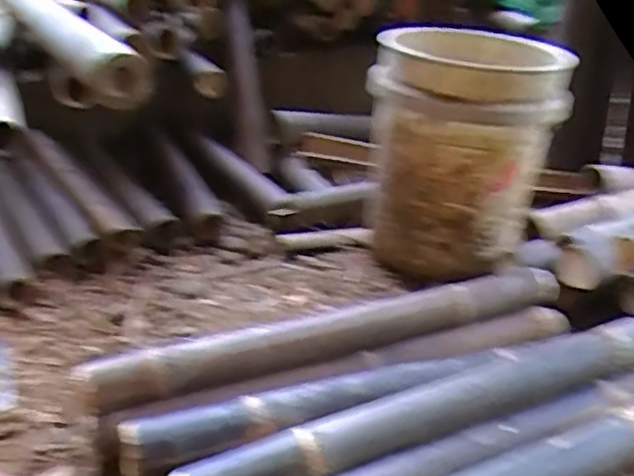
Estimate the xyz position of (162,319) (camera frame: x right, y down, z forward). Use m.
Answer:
(-0.241, 0.128, 0.938)

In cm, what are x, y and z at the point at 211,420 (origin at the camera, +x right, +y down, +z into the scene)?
(-11.9, 20.5, 67.3)

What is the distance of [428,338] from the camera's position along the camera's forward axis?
0.867 meters

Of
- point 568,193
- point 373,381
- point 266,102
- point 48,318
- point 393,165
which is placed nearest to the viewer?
point 373,381

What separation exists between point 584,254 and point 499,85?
11.70 inches

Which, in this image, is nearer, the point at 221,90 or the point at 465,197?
the point at 465,197

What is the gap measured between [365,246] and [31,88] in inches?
28.10

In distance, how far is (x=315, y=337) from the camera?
77.1 centimetres

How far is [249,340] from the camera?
75.0 centimetres

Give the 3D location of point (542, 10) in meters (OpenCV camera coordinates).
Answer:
(0.690, -0.697, 1.850)

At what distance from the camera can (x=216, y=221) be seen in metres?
1.131

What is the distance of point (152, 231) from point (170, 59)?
313mm

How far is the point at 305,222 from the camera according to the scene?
3.763ft

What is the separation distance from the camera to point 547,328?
35.13 inches

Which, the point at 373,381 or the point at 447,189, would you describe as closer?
the point at 373,381

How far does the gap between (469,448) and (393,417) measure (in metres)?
0.097

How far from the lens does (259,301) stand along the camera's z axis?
992mm

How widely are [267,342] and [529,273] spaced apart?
415 millimetres

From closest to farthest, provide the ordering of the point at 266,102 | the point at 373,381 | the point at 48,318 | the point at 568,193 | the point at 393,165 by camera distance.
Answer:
the point at 373,381 < the point at 48,318 < the point at 393,165 < the point at 568,193 < the point at 266,102

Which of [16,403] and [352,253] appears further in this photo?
[352,253]

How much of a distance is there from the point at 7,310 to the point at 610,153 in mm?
1275

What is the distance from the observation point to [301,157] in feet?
4.396

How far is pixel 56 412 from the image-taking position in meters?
0.774
